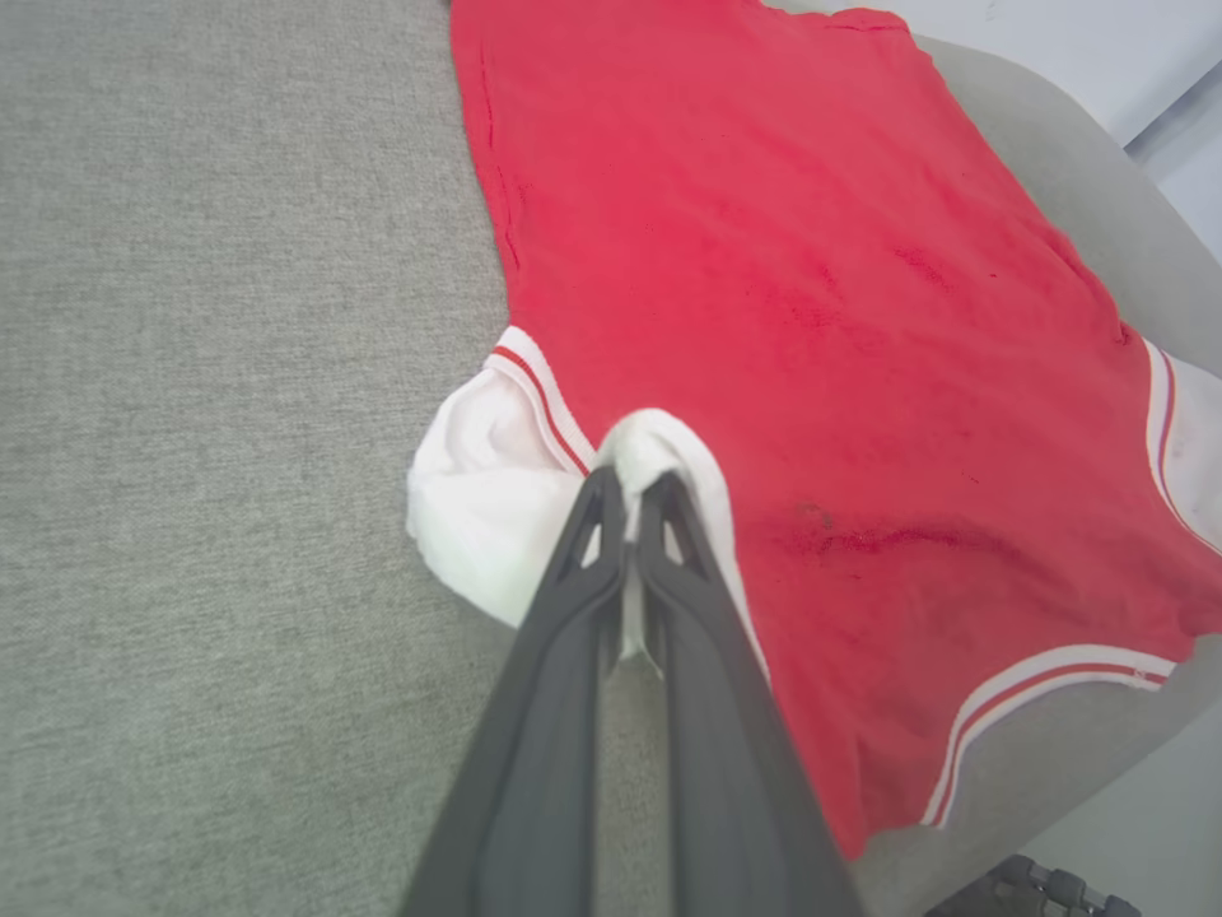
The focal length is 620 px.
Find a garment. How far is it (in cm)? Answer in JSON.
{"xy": [797, 278], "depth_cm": 26.3}
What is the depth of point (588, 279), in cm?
22.5
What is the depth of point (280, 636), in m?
0.149
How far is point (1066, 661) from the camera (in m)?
0.223
